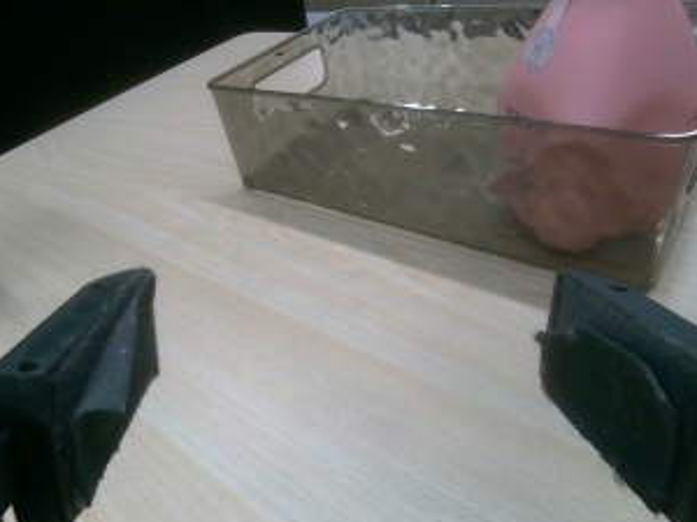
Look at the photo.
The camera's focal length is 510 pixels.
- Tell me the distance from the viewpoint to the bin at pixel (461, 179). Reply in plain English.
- The distance between the camera and the bin at pixel (461, 179) comes out to 24.4 centimetres.
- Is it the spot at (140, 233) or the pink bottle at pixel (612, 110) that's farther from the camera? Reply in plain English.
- When the spot at (140, 233) and the pink bottle at pixel (612, 110) are compared by camera distance, the farther is the spot at (140, 233).
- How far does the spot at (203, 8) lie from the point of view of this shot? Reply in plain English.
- In this image, the depth of the spot at (203, 8) is roughly 139.8 centimetres.
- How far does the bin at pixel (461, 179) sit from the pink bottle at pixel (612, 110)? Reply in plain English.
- The bin at pixel (461, 179) lies at a distance from the pink bottle at pixel (612, 110) of about 6.7 centimetres.
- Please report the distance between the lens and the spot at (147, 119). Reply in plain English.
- The spot at (147, 119) lies at roughly 50.4 centimetres from the camera.
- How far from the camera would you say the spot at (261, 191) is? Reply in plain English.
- The distance between the lens and the spot at (261, 191) is 35.3 centimetres.
